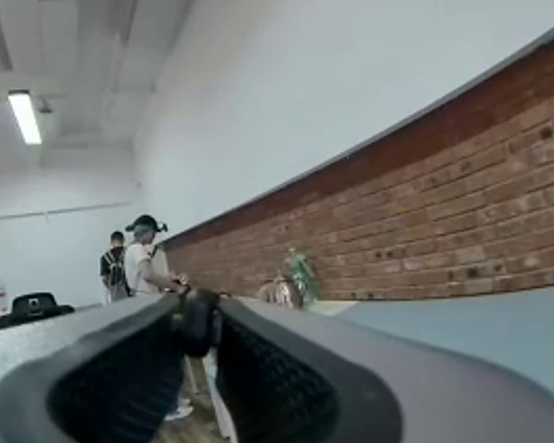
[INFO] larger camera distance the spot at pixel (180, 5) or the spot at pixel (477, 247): spot at pixel (180, 5)
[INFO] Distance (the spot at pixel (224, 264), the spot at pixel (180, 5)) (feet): 7.3
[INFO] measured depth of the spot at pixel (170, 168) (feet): 10.3
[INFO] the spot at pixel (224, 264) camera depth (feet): 9.1
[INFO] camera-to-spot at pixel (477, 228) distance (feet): 3.6
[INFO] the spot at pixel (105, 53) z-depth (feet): 7.8
